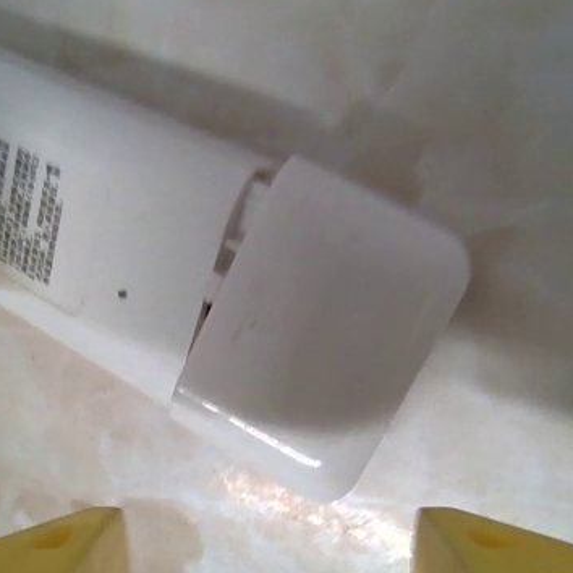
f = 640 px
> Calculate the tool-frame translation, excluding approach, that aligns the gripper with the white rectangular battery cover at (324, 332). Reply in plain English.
0.9 cm to the right and 1.9 cm up should do it.
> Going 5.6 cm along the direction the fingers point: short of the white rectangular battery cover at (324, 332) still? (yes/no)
no
